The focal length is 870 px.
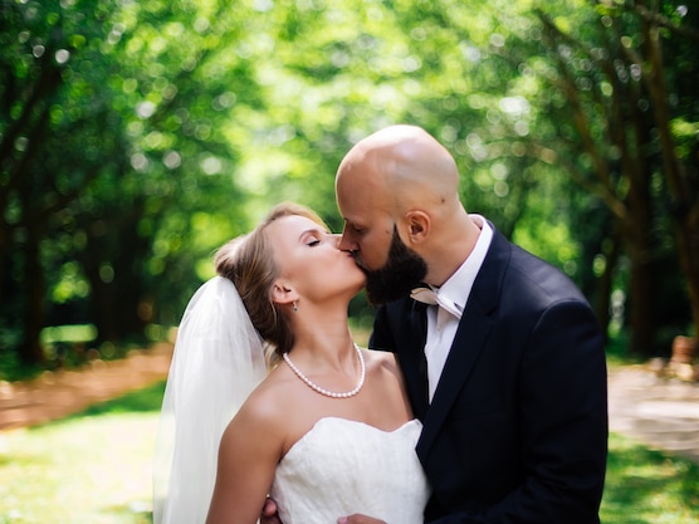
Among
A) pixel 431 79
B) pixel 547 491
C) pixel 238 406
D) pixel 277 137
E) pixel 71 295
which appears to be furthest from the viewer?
pixel 71 295

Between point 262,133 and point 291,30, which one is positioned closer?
point 291,30

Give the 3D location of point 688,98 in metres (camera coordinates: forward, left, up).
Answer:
(15.95, -6.20, 2.99)

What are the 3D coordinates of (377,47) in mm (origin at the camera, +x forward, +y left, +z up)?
(22755, -740, 5626)

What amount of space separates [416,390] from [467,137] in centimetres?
2234

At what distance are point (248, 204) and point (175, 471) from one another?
39.1 meters

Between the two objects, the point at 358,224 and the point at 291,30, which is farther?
the point at 291,30

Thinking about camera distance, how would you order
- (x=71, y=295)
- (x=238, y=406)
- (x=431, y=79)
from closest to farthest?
(x=238, y=406), (x=431, y=79), (x=71, y=295)

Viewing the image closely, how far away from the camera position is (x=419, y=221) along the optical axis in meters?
3.22

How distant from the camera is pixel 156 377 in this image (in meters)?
22.1

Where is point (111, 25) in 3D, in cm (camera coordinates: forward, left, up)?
(1261, 346, 343)

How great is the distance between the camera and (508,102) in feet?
77.9

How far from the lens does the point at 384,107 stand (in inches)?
1030

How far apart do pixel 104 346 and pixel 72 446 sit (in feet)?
63.2

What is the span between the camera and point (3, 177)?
18832 millimetres

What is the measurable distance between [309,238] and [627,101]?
1773 centimetres

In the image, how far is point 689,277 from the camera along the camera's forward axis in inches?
648

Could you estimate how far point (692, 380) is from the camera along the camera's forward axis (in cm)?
1660

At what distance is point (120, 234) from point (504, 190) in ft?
48.0

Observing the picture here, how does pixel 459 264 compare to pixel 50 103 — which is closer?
pixel 459 264

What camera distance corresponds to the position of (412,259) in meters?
3.28

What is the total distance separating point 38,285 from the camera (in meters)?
22.9

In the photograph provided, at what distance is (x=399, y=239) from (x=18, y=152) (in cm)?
1715
